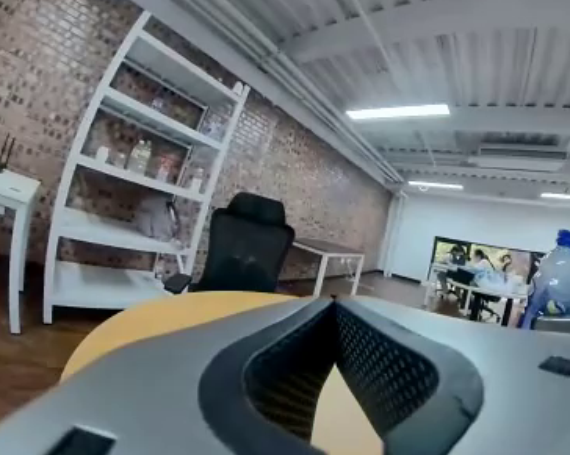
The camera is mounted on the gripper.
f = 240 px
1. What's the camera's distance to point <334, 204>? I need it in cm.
438.7
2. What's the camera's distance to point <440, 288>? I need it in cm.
445.5
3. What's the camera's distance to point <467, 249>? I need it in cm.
444.9
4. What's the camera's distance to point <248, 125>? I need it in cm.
273.1
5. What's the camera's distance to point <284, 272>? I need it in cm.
374.6
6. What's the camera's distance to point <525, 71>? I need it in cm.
125.4
